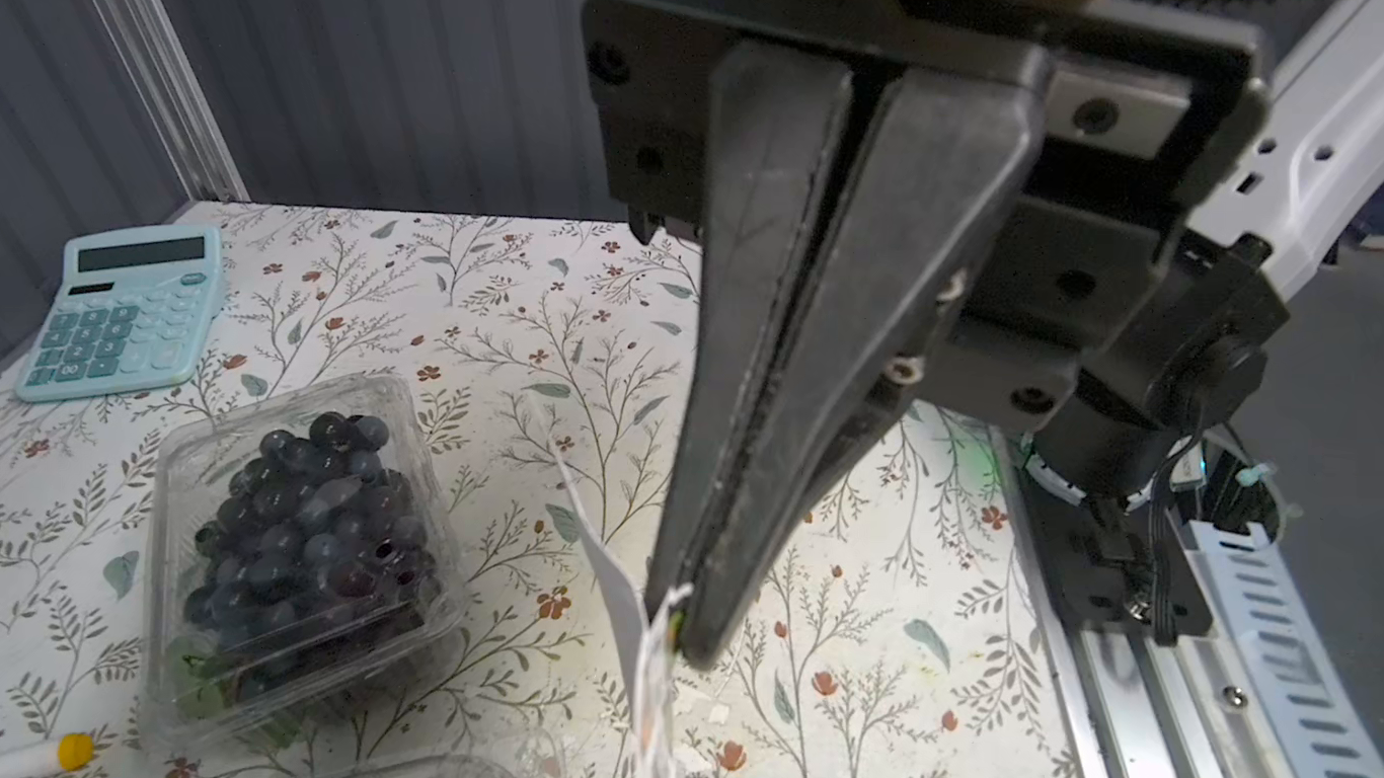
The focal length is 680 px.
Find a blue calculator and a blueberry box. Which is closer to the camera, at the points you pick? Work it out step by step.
Blue calculator: at (127, 326), depth ≈ 50.7 cm
Blueberry box: at (309, 579), depth ≈ 30.3 cm
Compare the depths: 30.3 < 50.7
Closer: blueberry box
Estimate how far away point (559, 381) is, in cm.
48.3
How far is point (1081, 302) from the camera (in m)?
0.119
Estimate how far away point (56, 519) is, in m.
0.414
